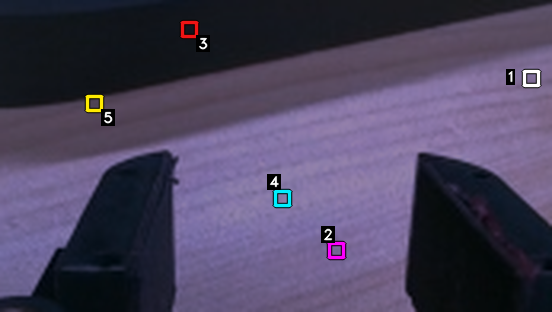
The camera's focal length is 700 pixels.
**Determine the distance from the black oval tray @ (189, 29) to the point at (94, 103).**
0.027 m

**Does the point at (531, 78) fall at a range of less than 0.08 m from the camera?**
nope

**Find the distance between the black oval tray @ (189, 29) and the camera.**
0.142 m

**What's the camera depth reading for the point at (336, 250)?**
0.147 m

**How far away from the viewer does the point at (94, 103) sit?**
0.150 m

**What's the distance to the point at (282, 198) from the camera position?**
0.150 m

